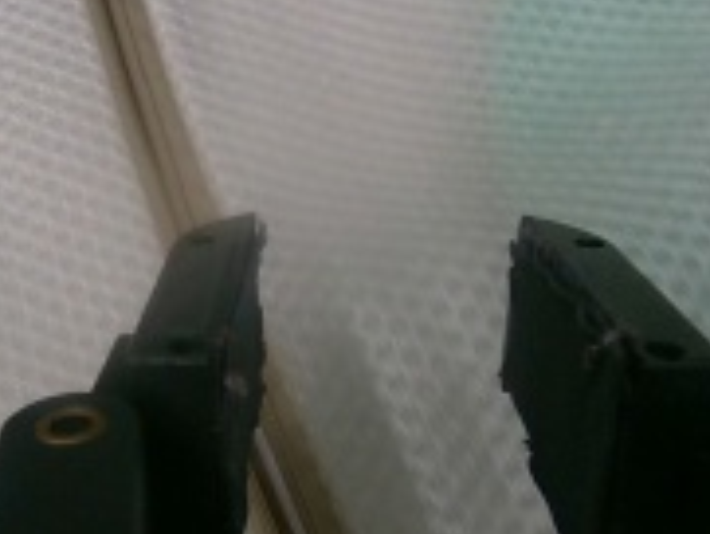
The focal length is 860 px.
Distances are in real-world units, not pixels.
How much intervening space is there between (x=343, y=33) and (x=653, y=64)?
59mm

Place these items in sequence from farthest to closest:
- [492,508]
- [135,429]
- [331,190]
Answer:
[331,190], [492,508], [135,429]

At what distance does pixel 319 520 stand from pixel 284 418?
1.7 cm

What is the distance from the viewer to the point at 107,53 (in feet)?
0.549

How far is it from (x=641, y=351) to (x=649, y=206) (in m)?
0.075

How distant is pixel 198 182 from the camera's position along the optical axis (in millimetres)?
158

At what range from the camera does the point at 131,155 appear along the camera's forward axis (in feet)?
0.524

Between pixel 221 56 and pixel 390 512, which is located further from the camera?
pixel 221 56

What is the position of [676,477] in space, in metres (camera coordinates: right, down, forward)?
(0.027, 0.018, 0.074)

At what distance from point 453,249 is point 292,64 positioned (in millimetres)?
50

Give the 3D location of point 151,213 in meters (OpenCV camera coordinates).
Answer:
(-0.038, -0.010, 0.156)

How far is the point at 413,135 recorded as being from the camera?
162 millimetres

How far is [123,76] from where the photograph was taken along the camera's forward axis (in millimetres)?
166

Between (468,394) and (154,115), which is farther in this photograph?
(154,115)

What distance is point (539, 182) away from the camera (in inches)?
6.08

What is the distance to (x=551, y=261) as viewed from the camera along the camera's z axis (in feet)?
0.312

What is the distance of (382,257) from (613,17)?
6.7cm

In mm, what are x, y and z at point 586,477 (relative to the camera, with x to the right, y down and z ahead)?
(21, 19, 80)

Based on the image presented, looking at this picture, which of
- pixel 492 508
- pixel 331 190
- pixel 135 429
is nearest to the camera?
pixel 135 429

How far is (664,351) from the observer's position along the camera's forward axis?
0.076m

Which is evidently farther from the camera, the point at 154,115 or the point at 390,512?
the point at 154,115

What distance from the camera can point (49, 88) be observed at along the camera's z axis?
0.539ft

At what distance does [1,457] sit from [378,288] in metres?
0.091
